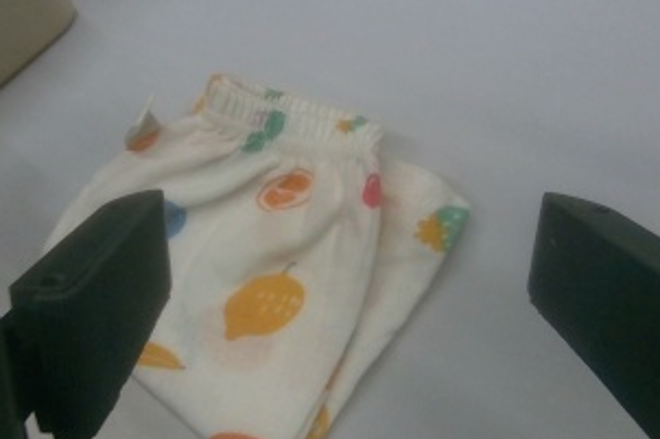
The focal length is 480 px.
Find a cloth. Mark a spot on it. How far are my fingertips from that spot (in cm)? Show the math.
Where the fingertips would meet: pixel (342, 211), depth ≈ 11.2 cm
Cloth: pixel (311, 243), depth ≈ 19.7 cm
Forward = object depth − fingertip depth = 19.7 − 11.2 = 8.5 cm
Right of the fingertips ≈ -0.6 cm
Down from the fingertips ≈ 1.8 cm
Distance = √(forward² + right² + down²) = √(8.5² + (-0.6)² + 1.8²) = 8.7 cm
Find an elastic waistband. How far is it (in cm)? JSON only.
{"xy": [285, 121], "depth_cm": 22.2}
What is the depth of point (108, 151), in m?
0.278
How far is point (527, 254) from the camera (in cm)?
18.4
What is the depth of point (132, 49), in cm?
33.0
